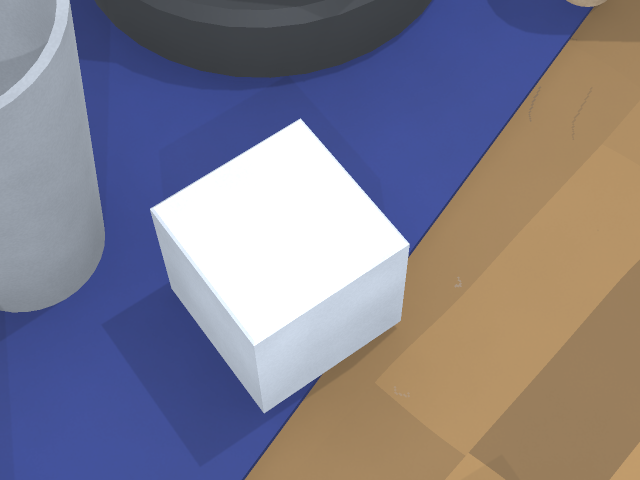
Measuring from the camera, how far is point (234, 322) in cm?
31.2

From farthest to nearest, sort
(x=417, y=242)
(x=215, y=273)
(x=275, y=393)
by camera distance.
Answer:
(x=417, y=242)
(x=275, y=393)
(x=215, y=273)

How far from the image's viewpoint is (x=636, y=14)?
1.398ft

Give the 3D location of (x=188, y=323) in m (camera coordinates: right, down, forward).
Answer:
(-0.041, 0.026, 0.366)

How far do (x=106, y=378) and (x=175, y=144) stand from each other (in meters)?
0.09

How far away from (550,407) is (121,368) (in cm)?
13.1

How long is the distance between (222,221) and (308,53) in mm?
96

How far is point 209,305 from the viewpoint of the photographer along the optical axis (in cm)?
33.0

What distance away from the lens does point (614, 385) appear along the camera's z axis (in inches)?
14.07

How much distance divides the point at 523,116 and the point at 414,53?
1.76 inches

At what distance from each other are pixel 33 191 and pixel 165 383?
0.08 metres

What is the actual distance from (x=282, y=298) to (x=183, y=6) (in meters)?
0.12

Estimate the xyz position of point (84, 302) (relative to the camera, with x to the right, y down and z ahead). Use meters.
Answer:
(-0.074, 0.020, 0.370)

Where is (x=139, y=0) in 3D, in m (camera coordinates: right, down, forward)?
(-0.060, -0.079, 0.389)

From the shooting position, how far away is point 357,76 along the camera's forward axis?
41.1 cm

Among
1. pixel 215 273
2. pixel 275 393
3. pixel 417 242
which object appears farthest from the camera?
pixel 417 242

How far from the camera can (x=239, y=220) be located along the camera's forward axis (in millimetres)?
324

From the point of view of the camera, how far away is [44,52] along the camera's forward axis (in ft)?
0.90

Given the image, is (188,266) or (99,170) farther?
(99,170)

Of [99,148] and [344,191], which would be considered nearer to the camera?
[344,191]

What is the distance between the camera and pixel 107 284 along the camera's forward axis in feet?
1.22

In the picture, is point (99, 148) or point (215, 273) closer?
point (215, 273)

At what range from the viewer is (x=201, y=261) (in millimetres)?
318
